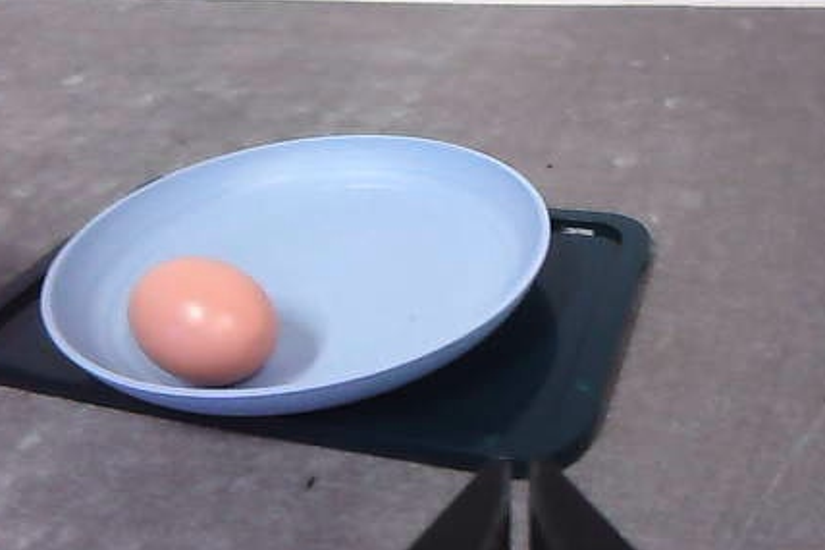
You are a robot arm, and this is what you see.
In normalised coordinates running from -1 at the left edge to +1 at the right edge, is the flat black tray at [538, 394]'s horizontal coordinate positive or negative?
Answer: Positive
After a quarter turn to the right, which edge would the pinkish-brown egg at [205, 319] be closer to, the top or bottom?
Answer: Top
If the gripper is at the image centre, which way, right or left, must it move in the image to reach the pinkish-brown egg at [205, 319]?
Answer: Left
